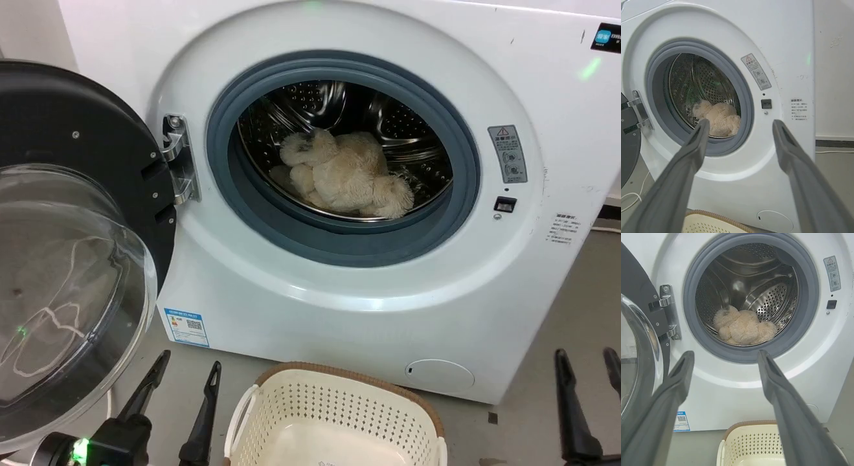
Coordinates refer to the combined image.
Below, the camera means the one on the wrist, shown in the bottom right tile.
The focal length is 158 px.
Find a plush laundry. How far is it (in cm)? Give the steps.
Location: (742, 327)
Edges: (713, 320), (774, 335)
Span in the image = √((774 - 713)² + (335 - 320)²) = 63 px
Actual span ≈ 21.1 cm
Distance = focal length × actual span / span in the image = 158 × 21.1 / 63 = 52.9 cm
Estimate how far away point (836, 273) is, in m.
0.37
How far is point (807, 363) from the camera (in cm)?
46.9
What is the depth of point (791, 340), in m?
0.45
